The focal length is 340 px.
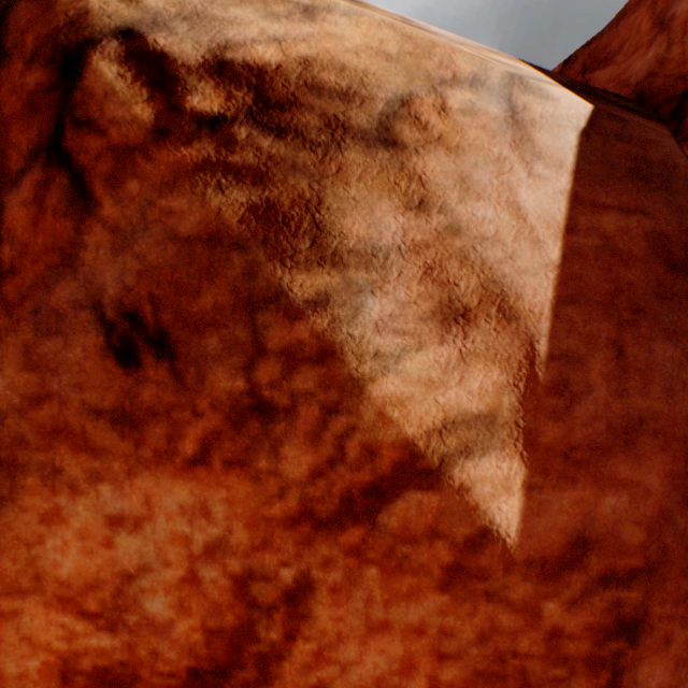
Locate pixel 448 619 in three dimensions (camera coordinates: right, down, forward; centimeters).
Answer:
(60, 157, 196)

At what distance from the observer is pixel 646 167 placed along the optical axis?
250 cm

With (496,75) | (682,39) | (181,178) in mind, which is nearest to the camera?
(181,178)

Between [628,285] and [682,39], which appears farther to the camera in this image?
[682,39]

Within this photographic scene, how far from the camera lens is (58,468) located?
6.67 ft

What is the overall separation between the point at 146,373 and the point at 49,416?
0.66 meters

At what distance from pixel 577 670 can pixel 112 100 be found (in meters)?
4.00

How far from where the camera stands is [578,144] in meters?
2.39

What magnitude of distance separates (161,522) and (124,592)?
0.53 meters

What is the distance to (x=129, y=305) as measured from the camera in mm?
1901

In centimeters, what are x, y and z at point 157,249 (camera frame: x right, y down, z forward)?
(-101, -51, 186)

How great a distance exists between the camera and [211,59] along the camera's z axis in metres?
1.93

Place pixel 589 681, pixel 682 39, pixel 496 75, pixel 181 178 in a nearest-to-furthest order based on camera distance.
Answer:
pixel 181 178
pixel 589 681
pixel 496 75
pixel 682 39

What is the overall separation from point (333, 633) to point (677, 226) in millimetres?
3571

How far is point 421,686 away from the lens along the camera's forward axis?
6.61ft

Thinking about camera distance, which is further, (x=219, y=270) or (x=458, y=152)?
(x=458, y=152)

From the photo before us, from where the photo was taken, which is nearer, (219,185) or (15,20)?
(219,185)

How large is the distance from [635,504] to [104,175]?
141 inches

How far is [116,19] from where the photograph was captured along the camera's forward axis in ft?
6.19

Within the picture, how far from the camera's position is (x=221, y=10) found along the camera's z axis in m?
2.08

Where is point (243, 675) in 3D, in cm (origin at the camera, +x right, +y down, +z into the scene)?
(-61, 201, 209)

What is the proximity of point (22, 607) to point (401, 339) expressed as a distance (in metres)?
2.88

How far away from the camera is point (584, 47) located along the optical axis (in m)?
6.07
